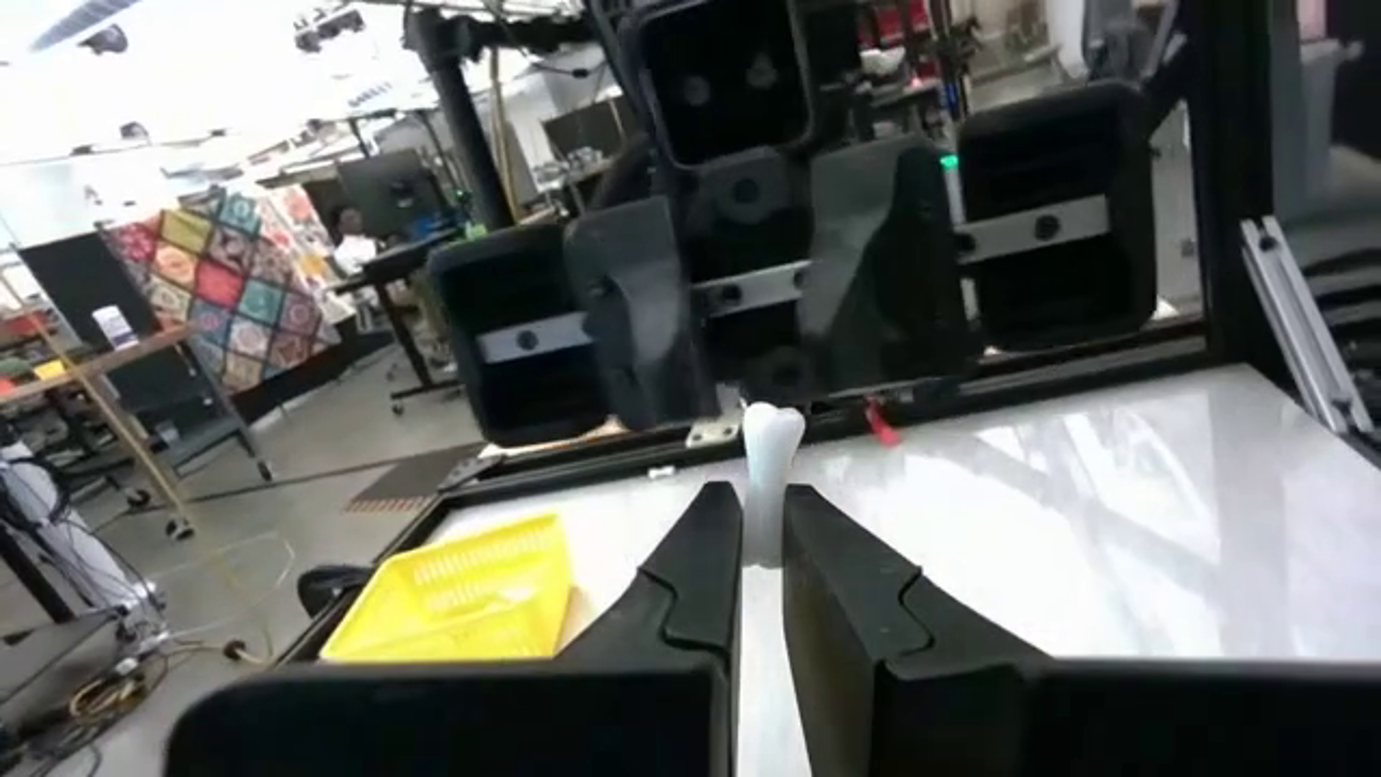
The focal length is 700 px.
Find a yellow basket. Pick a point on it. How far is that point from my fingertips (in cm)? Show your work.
Where the fingertips would meet: pixel (761, 517), depth ≈ 11.0 cm
Yellow basket: pixel (447, 601), depth ≈ 55.0 cm
Forward = object depth - fingertip depth = 55.0 - 11.0 = 44.0 cm
Right of the fingertips ≈ -20.7 cm
Down from the fingertips ≈ 14.4 cm
Straight-line distance = sqrt(forward^2 + right^2 + down^2) = sqrt(44.0^2 + (-20.7)^2 + 14.4^2) = 50.7 cm
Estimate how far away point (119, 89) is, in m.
4.387
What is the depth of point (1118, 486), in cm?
43.6
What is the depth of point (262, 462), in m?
4.197
